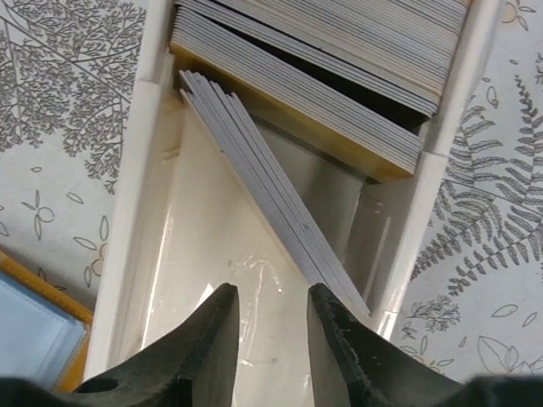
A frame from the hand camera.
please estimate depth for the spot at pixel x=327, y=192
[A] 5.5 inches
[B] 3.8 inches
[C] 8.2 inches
[C] 8.2 inches
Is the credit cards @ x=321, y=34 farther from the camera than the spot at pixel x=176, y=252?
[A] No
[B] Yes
[A] No
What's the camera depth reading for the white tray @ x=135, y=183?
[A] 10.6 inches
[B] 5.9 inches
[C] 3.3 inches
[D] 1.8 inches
[B] 5.9 inches
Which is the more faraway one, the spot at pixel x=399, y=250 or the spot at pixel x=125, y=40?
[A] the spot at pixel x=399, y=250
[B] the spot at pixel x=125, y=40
[B] the spot at pixel x=125, y=40
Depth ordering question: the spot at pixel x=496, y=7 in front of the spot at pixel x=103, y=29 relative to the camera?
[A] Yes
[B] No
[A] Yes
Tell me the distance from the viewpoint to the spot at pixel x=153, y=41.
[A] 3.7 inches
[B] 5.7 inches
[B] 5.7 inches
